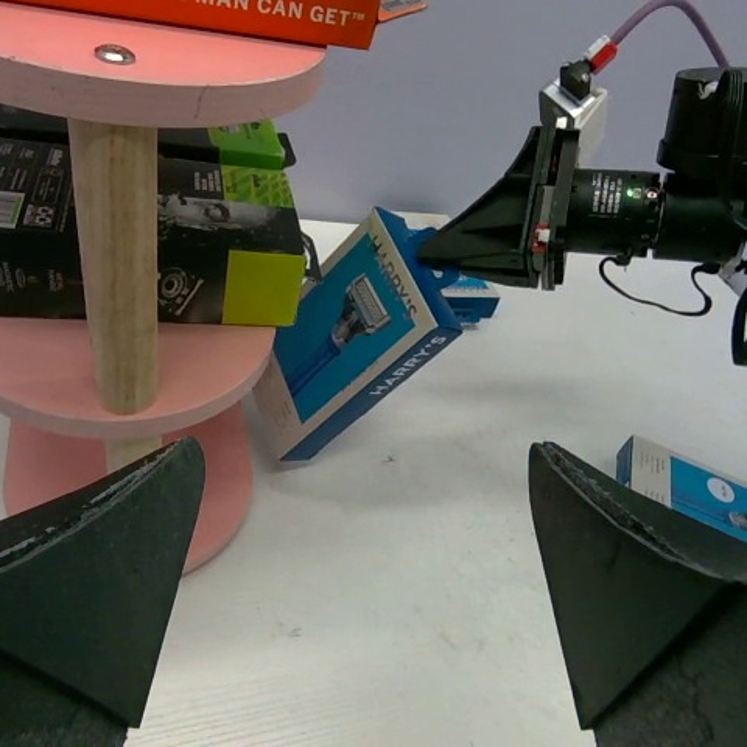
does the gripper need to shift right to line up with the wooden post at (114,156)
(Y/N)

N

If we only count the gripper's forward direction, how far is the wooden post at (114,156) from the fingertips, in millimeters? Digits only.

112

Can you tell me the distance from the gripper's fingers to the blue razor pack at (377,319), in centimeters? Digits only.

29.6

